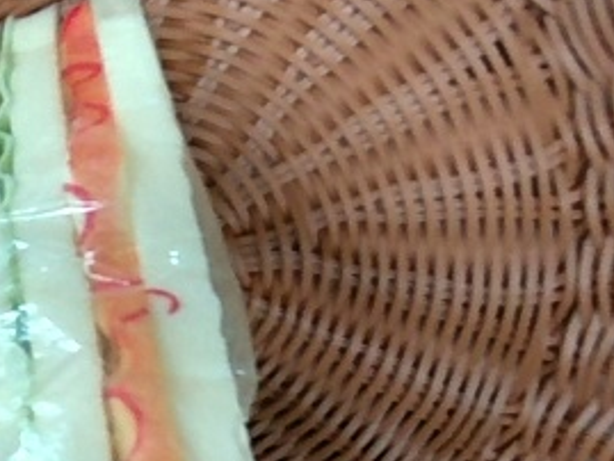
From the camera, how far is the spot at (453, 12)?
A) 89 millimetres
B) 228 millimetres
C) 364 millimetres
D) 143 millimetres
B)
From the camera, how far is the sandwich @ (94, 416)?
A) 88 millimetres
B) 140 millimetres
B)
From the camera, how far is the spot at (466, 448)?
A) 252 millimetres
B) 443 millimetres
A)
From the camera, how far is the spot at (482, 348)?
A) 244 millimetres
B) 119 millimetres
A)
